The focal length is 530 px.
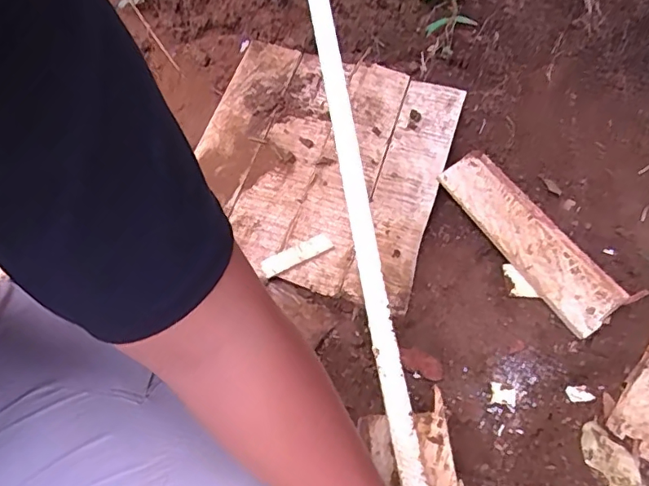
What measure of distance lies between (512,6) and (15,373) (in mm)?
807

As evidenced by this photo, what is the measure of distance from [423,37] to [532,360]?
0.534m

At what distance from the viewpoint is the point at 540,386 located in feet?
2.010

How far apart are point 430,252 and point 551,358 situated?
0.199 meters

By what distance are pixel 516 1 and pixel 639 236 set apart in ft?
1.302

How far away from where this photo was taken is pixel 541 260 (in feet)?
2.251

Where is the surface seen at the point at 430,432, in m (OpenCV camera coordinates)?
(0.101, 0.180, 0.506)

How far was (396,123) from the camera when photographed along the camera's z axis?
2.713 ft

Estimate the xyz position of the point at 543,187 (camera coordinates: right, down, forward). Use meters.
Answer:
(0.318, -0.081, 0.776)

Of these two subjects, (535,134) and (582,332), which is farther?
(535,134)

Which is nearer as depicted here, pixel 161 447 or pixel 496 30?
pixel 161 447

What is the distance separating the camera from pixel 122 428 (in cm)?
40.2

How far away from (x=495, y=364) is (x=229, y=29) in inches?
27.25

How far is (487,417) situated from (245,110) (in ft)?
1.830

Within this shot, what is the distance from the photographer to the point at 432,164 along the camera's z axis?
0.784 meters

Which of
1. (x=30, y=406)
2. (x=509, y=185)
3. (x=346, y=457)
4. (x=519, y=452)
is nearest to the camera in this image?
(x=346, y=457)

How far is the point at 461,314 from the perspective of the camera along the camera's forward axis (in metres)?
0.685

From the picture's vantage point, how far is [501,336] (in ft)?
2.176

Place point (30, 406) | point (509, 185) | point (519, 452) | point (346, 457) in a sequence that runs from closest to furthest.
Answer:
1. point (346, 457)
2. point (30, 406)
3. point (519, 452)
4. point (509, 185)

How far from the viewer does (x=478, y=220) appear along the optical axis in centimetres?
72.9

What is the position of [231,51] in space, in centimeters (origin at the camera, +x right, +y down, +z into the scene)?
(-15.8, -32.6, 91.0)

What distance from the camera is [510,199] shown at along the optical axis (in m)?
0.725
